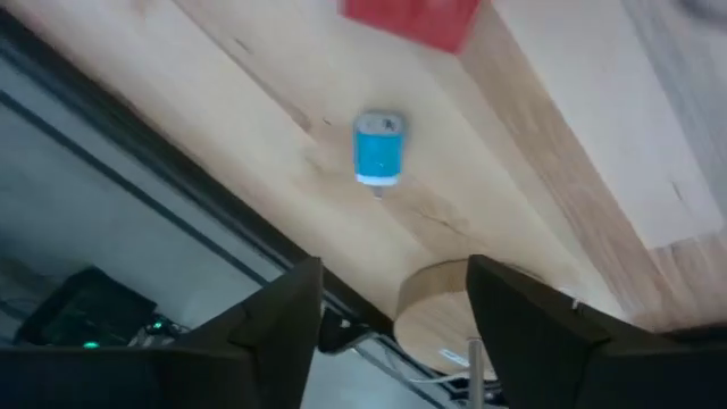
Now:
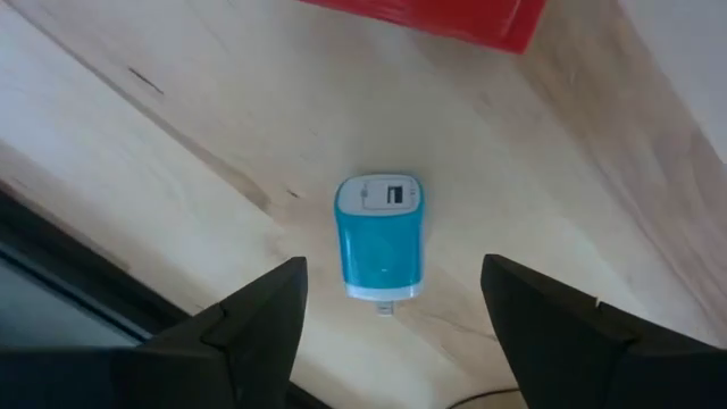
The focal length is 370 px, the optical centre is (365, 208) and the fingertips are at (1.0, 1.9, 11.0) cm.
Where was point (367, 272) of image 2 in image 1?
[370, 166]
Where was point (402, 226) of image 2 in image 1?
[391, 142]
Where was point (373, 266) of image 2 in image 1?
[374, 162]
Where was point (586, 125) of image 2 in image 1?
[496, 96]
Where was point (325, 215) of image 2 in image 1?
[345, 136]
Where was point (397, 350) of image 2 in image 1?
[382, 230]
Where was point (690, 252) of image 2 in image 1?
[552, 170]
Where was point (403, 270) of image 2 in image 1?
[390, 166]
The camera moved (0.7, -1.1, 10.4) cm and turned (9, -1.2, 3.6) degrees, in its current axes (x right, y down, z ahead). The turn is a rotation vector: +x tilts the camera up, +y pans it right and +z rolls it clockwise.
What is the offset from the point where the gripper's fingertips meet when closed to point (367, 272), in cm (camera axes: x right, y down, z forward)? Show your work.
Match in image 1: (370, 166)
Lens distortion: small
Corrected for the turn = (370, 166) rotated by (-9, 1.2, -3.6) degrees = (377, 224)
Shift in y = 224 - 272 = -48 px
Pixels from centre = 224 - 208 = 16 px
Depth = (focal length * move down - pixels from centre * move ahead) / shift = (370 * (-1.1) - 16 * 10.4) / (-48) = (-407 - 166.4) / (-48) = -573.4 / (-48) = 11.9 cm
Right of the camera = (x - centre x) * depth / focal length = (367 - 365) * 11.9 / 370 = 0.1 cm
Down from the camera = (y - centre y) * depth / focal length = (272 - 208) * 11.9 / 370 = 2.1 cm
Offset = (right, down, depth) - fingertips = (0.1, 2.1, 11.9) - (1.0, 1.9, 11.0) = (-0.9, 0.2, 0.9) cm
Between the fingers? maybe
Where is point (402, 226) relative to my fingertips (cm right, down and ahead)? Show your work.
Match in image 1: (391, 142)
Lens distortion: small
Corrected for the turn = (391, 142) rotated by (-9, 1.2, -3.6) degrees = (396, 199)
Shift in y = 199 - 226 = -27 px
Pixels from centre = 199 - 208 = -9 px
Depth = (focal length * move down - pixels from centre * move ahead) / shift = (370 * (-1.1) - (-9) * 10.4) / (-27) = (-407 - (-93.6)) / (-27) = -313.4 / (-27) = 11.6 cm
Right of the camera = (x - centre x) * depth / focal length = (402 - 365) * 11.6 / 370 = 1.2 cm
Down from the camera = (y - centre y) * depth / focal length = (226 - 208) * 11.6 / 370 = 0.6 cm
Offset = (right, down, depth) - fingertips = (1.2, 0.6, 11.6) - (1.0, 1.9, 11.0) = (0.2, -1.3, 0.6) cm
Between the fingers? maybe
